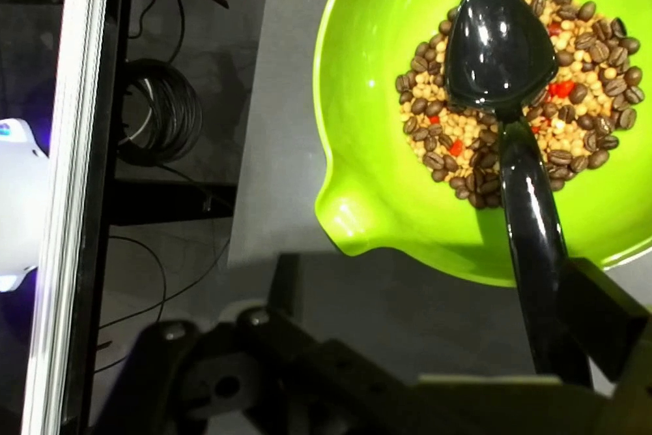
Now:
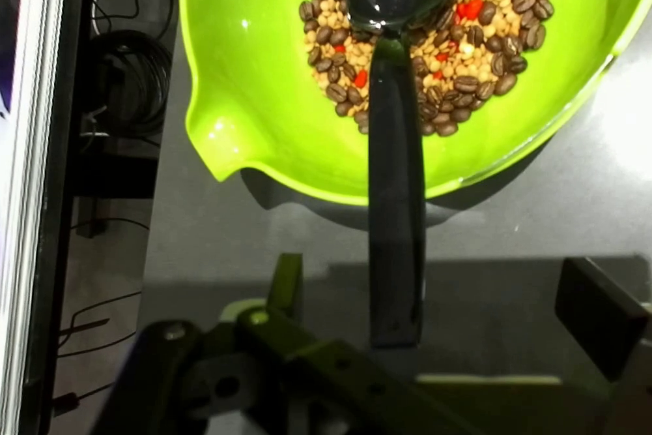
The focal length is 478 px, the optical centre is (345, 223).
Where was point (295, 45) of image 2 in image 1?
[391, 115]
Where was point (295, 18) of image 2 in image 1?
[391, 90]
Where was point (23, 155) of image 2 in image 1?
[64, 195]
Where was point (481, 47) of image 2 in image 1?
[573, 123]
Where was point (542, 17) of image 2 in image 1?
[633, 101]
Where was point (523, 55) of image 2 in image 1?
[614, 133]
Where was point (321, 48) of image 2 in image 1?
[416, 118]
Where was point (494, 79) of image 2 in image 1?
[587, 154]
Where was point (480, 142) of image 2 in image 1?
[578, 213]
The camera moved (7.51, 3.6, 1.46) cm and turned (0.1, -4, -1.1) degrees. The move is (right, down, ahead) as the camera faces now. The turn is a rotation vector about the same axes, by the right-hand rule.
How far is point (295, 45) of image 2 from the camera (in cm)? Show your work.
Same point in image 1: (391, 115)
Lens distortion: small
Without the rotation = (391, 115) rotated by (-0.1, 4, 1.1) degrees = (427, 116)
Shift in x = 427 - 295 = 132 px
Pixels from centre = 427 - 345 = 82 px
Depth = (focal length * move right - pixels from centre * move ahead) / shift = (478 * 7.51 - 82 * 1.46) / 132 = (3589.78 - 119.72) / 132 = 3470.06 / 132 = 26.3 cm
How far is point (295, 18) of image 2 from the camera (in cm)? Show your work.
Same point in image 1: (391, 90)
Lens distortion: small
Without the rotation = (391, 90) rotated by (-0.1, 4, 1.1) degrees = (428, 91)
Shift in x = 428 - 295 = 133 px
Pixels from centre = 428 - 345 = 83 px
Depth = (focal length * move right - pixels from centre * move ahead) / shift = (478 * 7.51 - 83 * 1.46) / 133 = (3589.78 - 121.18) / 133 = 3468.6 / 133 = 26.1 cm
